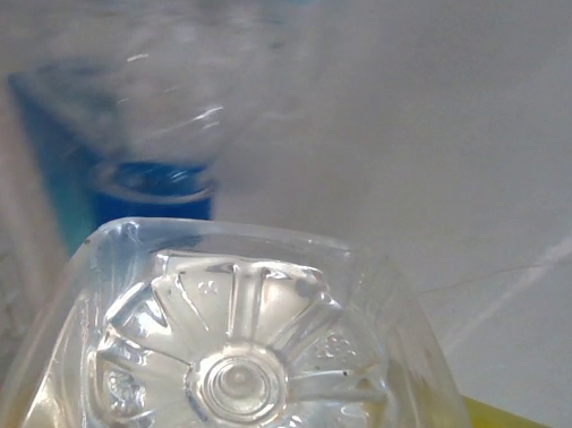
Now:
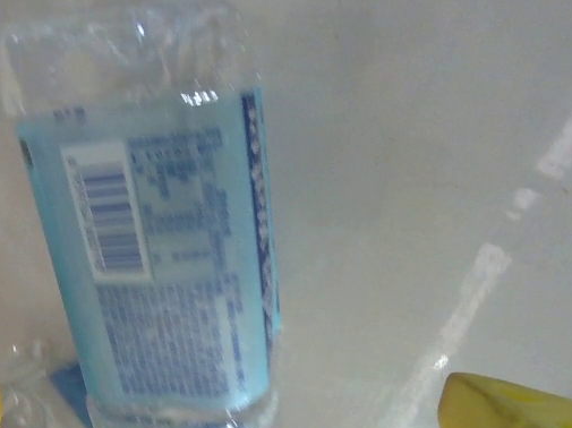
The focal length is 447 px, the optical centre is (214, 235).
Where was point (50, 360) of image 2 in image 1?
[16, 63]
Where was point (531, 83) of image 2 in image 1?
out of view
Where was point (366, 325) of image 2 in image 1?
[425, 66]
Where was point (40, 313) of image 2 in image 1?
out of view
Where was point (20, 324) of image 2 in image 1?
out of view
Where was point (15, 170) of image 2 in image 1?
out of view
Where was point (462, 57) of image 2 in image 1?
out of view
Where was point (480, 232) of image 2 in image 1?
out of view
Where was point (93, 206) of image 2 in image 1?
out of view
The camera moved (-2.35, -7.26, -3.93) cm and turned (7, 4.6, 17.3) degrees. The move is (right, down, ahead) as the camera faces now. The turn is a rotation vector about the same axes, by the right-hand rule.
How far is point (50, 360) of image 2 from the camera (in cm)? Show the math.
In image 1: (16, 63)
Lens distortion: small
With the camera's turn undone = (16, 63) rotated by (-7, -4.6, -17.3) degrees = (-57, 188)
Shift in y = 188 - 360 = -172 px
Pixels from centre = 188 - 235 = -47 px
Depth = (focal length * move down - pixels from centre * move ahead) / shift = (447 * (-7.26) - (-47) * (-3.93)) / (-172) = (-3245.22 - 184.71) / (-172) = -3429.93 / (-172) = 19.9 cm
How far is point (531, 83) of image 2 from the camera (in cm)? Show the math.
In image 1: out of view, so can't triangulate
Depth by eye: about 12.1 cm
